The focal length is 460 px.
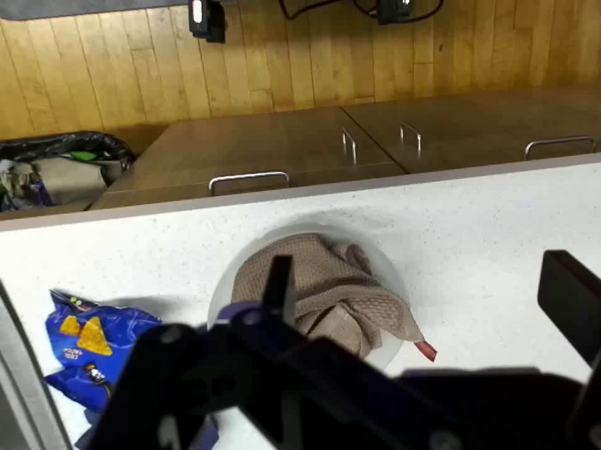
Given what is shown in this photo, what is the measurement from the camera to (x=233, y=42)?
4.038ft

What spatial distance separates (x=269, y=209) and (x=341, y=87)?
2.966 feet

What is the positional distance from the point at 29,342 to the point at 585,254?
63.8cm

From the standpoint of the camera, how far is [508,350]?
0.57m

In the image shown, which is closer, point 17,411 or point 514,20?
point 17,411

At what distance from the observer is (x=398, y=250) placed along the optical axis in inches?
19.94

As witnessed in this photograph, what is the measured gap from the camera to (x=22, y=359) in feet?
1.72

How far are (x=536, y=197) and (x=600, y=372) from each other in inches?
18.09

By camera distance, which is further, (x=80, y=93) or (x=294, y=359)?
(x=80, y=93)

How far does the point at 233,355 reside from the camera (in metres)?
0.11

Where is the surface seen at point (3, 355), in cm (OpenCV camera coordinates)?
(-32.1, 14.3, 52.1)

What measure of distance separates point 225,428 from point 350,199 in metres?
0.34

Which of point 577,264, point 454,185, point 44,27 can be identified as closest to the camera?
point 577,264

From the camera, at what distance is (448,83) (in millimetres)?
1303

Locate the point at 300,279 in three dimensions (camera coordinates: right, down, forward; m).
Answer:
(0.000, 0.056, 0.478)

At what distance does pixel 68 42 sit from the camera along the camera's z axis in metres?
1.21

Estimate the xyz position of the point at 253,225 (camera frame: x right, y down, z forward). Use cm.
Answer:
(-4.8, 0.1, 48.4)

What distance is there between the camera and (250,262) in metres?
0.48

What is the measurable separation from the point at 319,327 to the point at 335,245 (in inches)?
3.60

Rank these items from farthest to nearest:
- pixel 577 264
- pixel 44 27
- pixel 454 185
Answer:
pixel 44 27 → pixel 454 185 → pixel 577 264

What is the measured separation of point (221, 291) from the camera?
0.49 m

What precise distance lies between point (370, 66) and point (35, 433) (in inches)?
43.80
